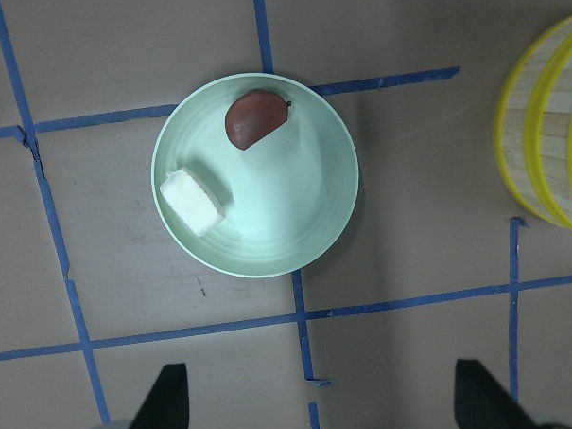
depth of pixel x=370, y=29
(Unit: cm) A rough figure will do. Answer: 42 centimetres
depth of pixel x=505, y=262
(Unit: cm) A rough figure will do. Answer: 48 centimetres
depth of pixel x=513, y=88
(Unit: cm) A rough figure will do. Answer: 42 centimetres
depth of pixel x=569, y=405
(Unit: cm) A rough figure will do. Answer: 53 centimetres
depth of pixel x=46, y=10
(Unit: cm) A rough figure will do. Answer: 40 centimetres
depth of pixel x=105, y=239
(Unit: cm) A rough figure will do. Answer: 46 centimetres
